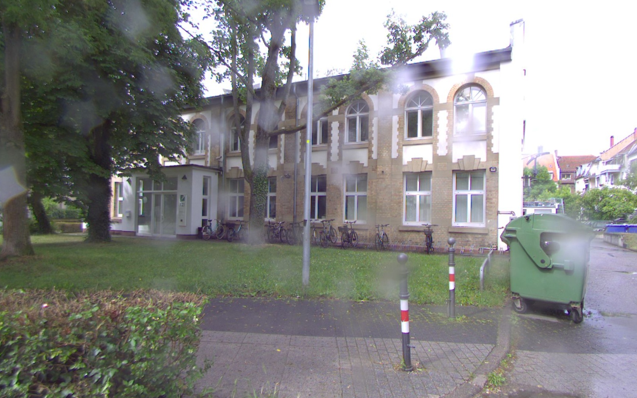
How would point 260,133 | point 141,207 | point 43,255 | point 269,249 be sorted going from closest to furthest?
point 43,255, point 269,249, point 260,133, point 141,207

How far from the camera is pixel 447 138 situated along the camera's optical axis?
1655cm

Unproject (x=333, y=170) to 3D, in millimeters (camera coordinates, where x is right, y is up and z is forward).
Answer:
(714, 1313, 18867)

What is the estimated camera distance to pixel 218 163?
72.4ft

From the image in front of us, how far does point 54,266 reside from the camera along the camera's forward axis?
7.91 metres

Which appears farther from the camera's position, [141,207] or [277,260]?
[141,207]

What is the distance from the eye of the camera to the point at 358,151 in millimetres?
18365

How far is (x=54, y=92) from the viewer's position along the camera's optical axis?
39.6 ft

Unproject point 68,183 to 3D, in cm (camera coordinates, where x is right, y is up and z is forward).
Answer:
(-880, 52, 1358)

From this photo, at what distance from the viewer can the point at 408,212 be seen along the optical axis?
58.7 feet

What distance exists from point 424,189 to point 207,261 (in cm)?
1105

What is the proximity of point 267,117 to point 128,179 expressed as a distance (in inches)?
484

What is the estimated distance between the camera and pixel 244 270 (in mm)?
7591

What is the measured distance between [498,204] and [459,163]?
85.7 inches

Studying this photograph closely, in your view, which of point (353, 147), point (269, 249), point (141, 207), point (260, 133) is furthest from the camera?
point (141, 207)

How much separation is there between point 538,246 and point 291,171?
49.5 feet

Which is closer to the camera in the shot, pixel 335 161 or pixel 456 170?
pixel 456 170

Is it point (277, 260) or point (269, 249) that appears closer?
point (277, 260)

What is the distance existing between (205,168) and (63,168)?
29.2 ft

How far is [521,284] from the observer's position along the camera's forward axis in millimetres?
5694

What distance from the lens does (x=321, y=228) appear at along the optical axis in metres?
17.0

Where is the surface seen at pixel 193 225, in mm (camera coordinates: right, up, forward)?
(-6620, -1344, 20433)

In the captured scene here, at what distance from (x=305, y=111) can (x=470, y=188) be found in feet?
39.2
